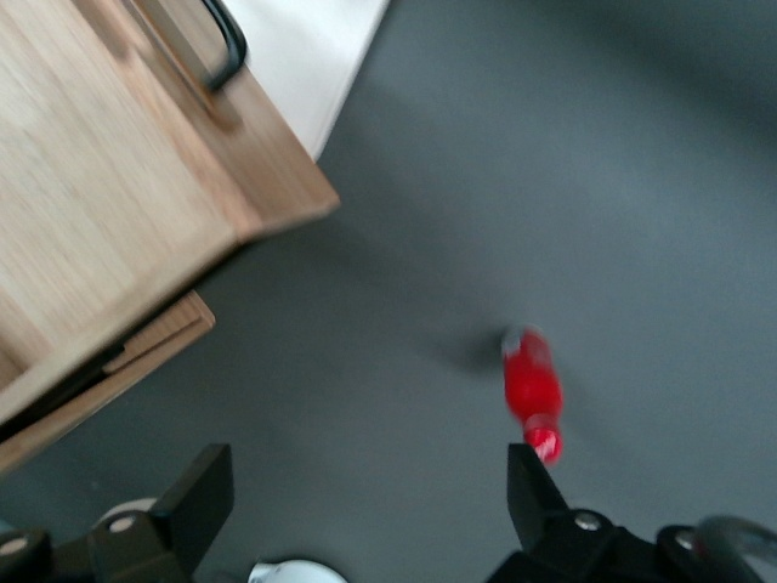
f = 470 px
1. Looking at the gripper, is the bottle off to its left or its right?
right
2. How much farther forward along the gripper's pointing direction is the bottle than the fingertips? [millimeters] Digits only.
250
